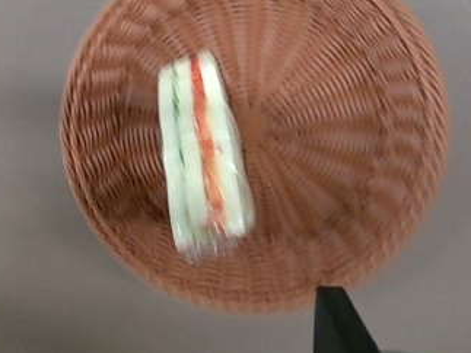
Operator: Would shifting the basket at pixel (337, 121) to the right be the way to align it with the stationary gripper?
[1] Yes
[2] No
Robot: [2] No
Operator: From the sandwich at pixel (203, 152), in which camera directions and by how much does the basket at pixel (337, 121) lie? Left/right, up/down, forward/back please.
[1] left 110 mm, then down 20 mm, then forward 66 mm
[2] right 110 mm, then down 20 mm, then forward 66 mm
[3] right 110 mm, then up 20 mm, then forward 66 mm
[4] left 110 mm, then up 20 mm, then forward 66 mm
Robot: [3] right 110 mm, then up 20 mm, then forward 66 mm
